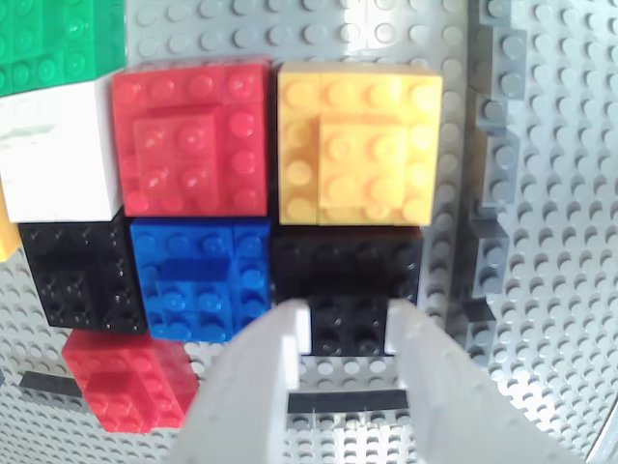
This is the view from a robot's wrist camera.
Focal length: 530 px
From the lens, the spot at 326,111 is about 96 mm away.
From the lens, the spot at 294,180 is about 101 mm away.
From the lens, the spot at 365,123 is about 93 mm away.
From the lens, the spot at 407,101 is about 96 mm away.
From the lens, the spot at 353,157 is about 94 mm away.
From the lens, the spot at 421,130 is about 98 mm away.
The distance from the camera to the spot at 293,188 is 103 mm.
